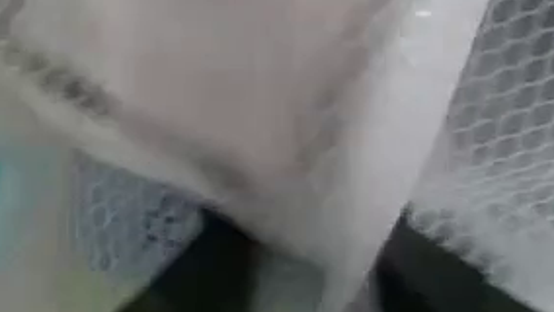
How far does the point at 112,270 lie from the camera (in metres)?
0.110

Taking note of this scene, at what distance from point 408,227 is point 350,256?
1.0 centimetres

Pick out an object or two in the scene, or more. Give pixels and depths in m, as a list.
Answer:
- white netting (203, 26): 0.100 m

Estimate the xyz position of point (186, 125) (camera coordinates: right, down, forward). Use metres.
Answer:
(-0.015, -0.005, 0.104)

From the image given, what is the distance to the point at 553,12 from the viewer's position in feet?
0.331

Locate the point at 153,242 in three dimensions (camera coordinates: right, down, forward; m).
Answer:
(-0.021, 0.015, 0.109)

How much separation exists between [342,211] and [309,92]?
20 millimetres

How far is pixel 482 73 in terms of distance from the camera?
0.104 metres

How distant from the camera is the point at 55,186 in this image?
109mm

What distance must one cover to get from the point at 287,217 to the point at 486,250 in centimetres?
3.5

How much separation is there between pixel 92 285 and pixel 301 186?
4.2 centimetres

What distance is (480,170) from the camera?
0.356ft

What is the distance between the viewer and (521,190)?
10.9cm

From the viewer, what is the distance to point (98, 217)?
0.360 ft

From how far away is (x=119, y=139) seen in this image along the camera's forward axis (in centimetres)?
10.4
